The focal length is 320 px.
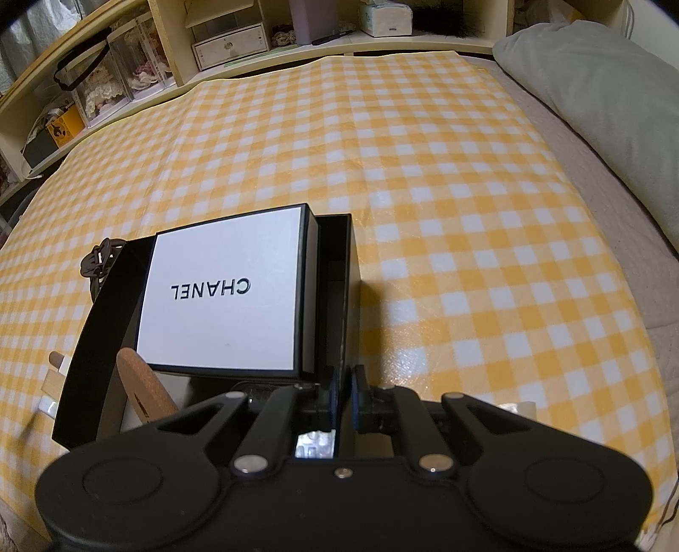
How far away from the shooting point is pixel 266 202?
0.296 m

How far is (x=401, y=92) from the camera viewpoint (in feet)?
1.242

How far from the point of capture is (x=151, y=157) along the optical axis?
38.2 cm

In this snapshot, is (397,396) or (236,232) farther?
(236,232)

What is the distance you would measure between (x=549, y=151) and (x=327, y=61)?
0.399m

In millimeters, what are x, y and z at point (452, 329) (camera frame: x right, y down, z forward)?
(72, 24, 206)

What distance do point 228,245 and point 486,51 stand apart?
0.642m

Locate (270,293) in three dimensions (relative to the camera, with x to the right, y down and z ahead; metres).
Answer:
(-0.037, -0.001, 0.150)

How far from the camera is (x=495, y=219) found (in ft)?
0.824

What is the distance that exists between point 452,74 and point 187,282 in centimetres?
49.9

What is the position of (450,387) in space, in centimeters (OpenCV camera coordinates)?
(6.5, 5.8, 18.5)

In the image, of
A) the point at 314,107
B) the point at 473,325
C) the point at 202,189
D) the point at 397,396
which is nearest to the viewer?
the point at 397,396

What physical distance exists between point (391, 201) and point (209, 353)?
0.202 meters

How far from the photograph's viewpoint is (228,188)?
31.8 cm

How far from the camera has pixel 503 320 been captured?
0.667ft

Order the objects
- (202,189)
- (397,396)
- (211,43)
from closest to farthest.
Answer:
(397,396) → (202,189) → (211,43)

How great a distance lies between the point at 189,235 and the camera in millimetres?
174

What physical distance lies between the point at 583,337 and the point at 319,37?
0.689m

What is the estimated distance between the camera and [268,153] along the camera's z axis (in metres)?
0.339

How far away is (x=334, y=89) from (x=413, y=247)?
313 mm

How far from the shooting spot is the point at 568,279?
0.695ft

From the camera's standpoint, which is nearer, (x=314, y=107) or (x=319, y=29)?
(x=314, y=107)

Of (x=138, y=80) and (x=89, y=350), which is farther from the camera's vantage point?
(x=138, y=80)
